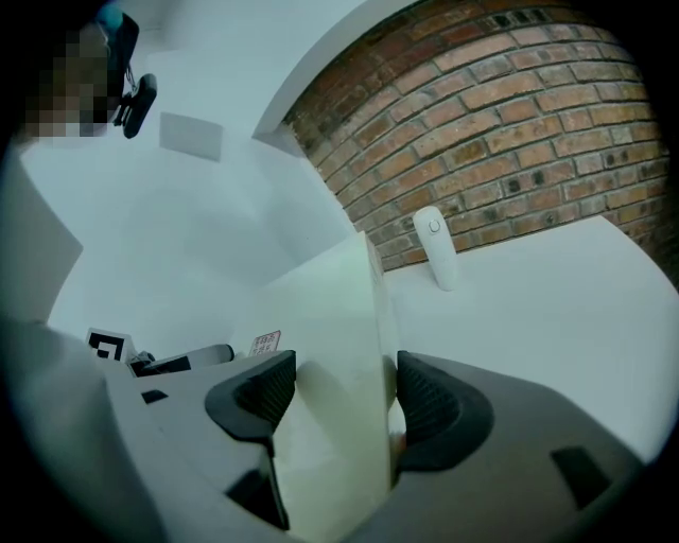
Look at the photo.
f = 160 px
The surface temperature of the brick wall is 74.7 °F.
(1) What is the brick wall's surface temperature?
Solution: The brick wall's surface temperature is 74.7 °F.
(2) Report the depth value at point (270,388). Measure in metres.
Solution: 0.077
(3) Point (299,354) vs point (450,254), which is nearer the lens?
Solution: point (299,354)
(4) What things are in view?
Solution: A brick wall, a white surface, a rounded white device, a pale box-like object between gripper jaws, a black-and-white marker and a small printed label.
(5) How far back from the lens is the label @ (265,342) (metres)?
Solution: 0.144
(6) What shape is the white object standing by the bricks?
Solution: Long with rounded ends
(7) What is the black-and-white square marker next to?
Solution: A grey and black cylindrical object
